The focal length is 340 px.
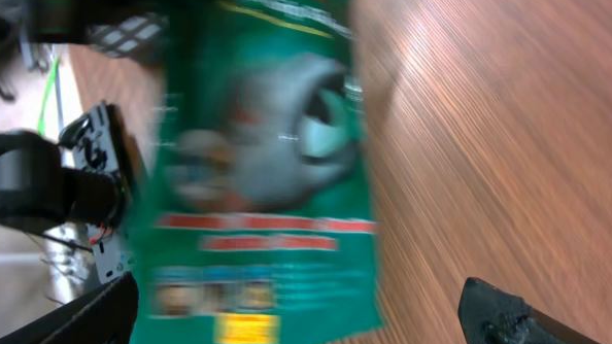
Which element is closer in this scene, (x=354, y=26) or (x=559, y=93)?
(x=559, y=93)

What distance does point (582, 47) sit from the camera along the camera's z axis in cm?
29.5

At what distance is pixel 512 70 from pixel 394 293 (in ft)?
0.760

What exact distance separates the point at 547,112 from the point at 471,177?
0.085 metres

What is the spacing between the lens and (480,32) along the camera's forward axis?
0.326 meters

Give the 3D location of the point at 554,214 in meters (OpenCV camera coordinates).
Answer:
(0.204, 0.035, 0.277)

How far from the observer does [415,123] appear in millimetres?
329

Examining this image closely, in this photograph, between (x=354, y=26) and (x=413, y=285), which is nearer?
(x=413, y=285)

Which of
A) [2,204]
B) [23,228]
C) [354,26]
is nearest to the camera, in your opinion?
[2,204]

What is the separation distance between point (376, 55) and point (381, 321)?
26.5 cm

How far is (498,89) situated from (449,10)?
0.319ft

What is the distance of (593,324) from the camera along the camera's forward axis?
0.255 metres

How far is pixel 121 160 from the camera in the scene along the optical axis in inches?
16.79

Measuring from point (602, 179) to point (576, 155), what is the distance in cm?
2.6

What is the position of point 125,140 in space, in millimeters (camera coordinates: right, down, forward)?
(-251, -44, 455)

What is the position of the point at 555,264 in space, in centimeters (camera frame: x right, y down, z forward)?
(20.0, 7.4, 27.0)

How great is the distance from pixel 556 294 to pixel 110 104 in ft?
1.826

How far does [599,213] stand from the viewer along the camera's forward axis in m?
0.268

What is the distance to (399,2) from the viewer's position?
14.18 inches

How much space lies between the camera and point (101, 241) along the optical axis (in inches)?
15.48

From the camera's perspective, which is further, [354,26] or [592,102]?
[354,26]

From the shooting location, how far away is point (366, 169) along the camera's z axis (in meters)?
0.335

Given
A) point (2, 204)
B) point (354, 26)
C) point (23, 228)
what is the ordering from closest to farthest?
point (2, 204), point (23, 228), point (354, 26)
